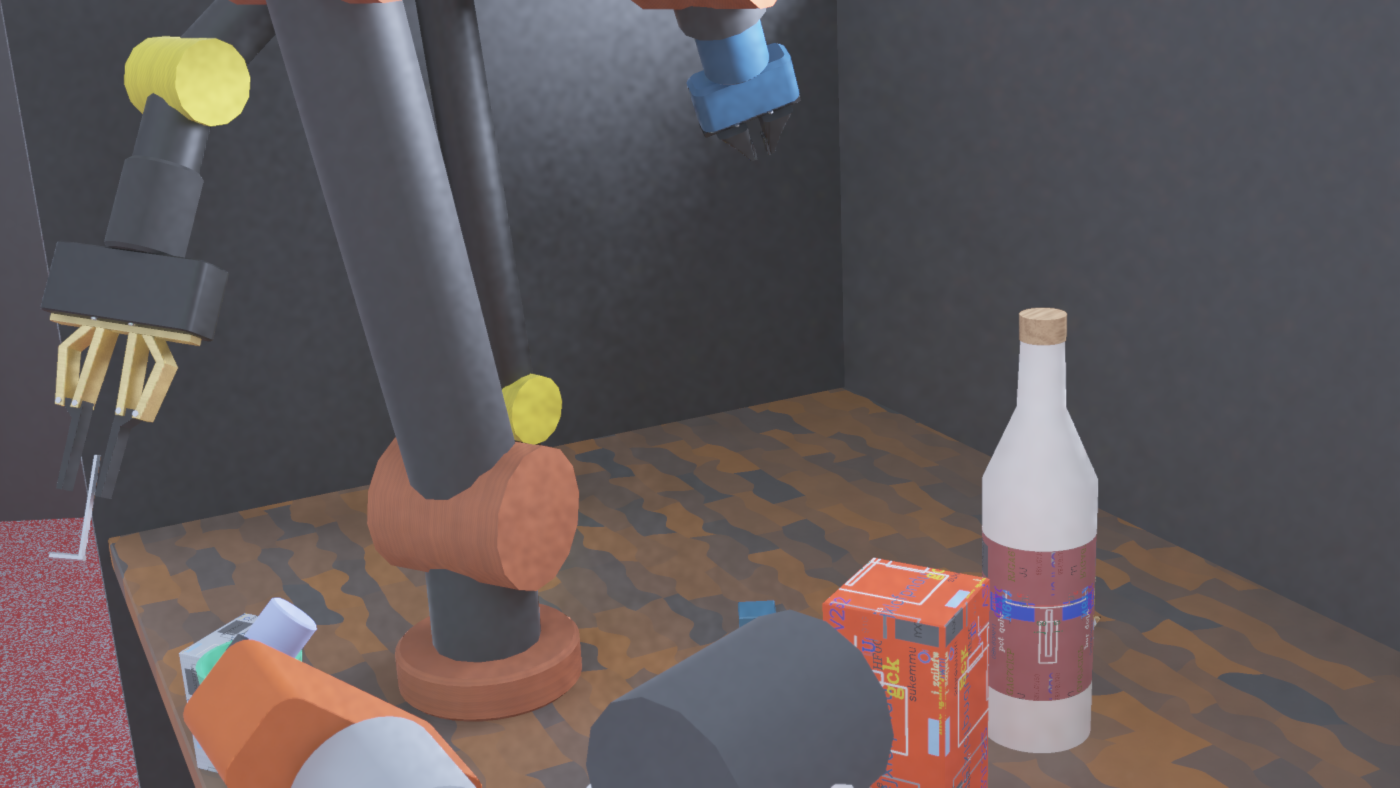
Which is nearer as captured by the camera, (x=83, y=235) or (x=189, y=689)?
(x=189, y=689)

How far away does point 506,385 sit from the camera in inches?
57.85

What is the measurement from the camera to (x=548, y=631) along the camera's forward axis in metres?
1.23

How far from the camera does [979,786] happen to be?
930 millimetres

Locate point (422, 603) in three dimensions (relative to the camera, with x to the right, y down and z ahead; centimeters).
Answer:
(-23.8, 18.0, 136.7)

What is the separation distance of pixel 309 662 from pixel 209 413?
0.38 meters

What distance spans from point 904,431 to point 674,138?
1.319 ft

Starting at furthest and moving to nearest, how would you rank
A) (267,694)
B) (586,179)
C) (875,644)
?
(586,179), (875,644), (267,694)

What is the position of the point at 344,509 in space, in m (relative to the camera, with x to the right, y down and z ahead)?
(-0.354, 0.115, 1.586)

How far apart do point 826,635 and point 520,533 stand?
23.11 inches

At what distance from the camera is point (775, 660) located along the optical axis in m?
0.56

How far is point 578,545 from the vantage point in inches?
57.94

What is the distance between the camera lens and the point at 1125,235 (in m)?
1.40

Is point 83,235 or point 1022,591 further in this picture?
point 83,235

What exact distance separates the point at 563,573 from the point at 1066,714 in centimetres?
50.0

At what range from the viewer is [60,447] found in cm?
397.2

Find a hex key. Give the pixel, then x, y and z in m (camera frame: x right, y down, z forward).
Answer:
(86, 519), at (-0.451, 0.092, 1.171)

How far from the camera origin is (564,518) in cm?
119.2
